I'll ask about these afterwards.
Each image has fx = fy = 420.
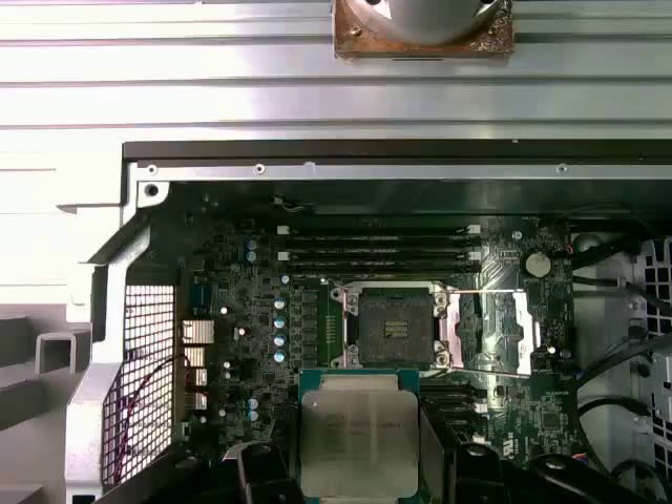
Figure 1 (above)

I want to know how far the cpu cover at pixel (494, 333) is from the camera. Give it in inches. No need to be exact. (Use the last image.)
13

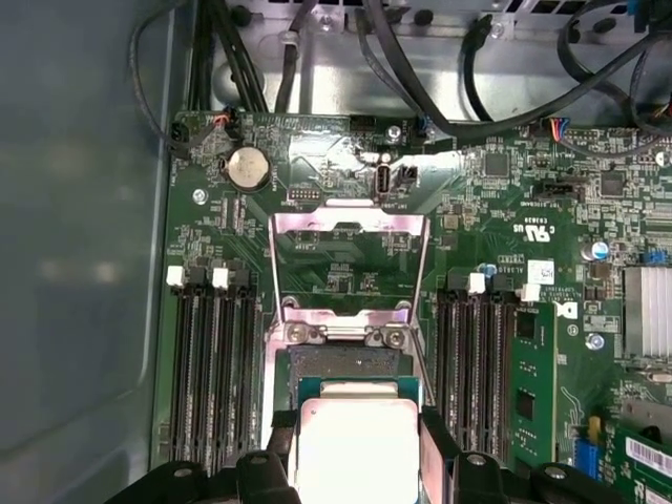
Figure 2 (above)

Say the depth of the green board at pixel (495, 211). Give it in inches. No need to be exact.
8

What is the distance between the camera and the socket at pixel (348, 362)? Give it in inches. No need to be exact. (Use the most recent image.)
8

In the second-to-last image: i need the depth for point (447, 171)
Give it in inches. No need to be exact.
7

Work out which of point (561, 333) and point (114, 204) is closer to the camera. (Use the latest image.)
point (114, 204)

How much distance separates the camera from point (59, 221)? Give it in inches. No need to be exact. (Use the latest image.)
5

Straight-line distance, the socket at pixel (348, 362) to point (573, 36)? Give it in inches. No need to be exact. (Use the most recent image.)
8

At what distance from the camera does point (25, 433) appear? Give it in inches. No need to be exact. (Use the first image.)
13

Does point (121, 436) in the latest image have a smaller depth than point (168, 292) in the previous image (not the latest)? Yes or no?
yes

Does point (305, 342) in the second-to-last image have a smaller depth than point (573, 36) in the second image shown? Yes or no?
no

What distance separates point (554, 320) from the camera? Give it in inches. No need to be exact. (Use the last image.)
7

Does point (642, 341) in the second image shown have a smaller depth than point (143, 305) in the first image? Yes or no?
yes

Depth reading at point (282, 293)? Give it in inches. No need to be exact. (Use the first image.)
13

